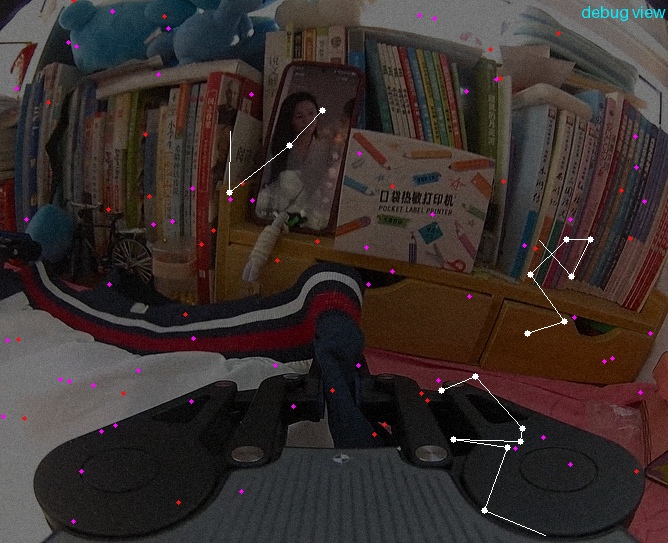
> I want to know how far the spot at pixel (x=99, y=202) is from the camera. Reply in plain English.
278 mm, roughly.
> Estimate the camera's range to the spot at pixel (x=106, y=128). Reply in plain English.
Close to 256 mm.
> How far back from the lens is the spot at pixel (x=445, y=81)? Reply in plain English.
Close to 254 mm.
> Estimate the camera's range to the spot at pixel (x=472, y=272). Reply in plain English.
It's about 270 mm away.
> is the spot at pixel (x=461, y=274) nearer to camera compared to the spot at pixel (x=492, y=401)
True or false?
false
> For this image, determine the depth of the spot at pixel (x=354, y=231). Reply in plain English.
Depth: 260 mm.
